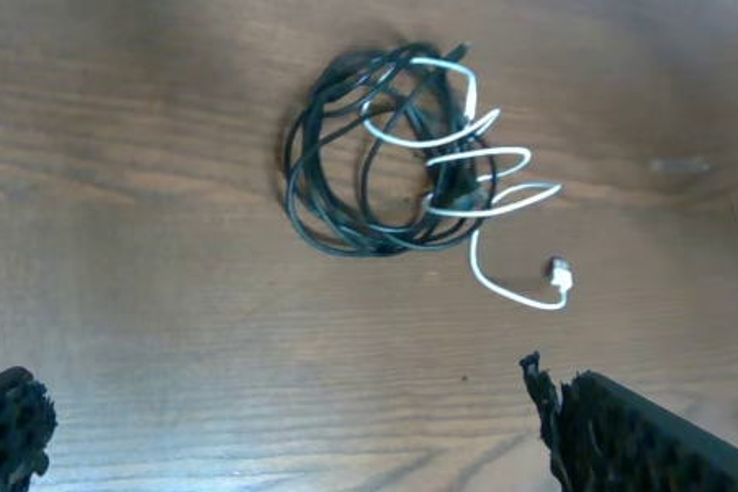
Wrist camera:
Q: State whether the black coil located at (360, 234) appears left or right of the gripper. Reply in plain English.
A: To line up with the black coil located at (360, 234), the gripper must shift right.
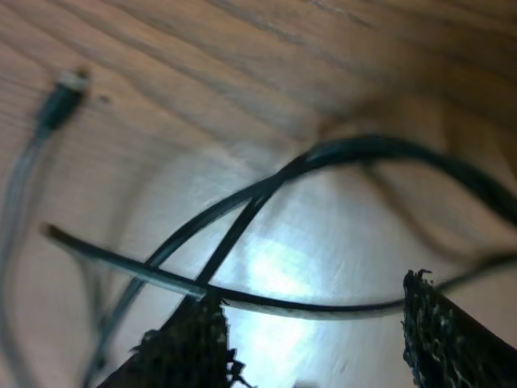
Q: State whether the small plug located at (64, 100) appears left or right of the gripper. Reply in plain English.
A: To line up with the small plug located at (64, 100), the gripper must shift left.
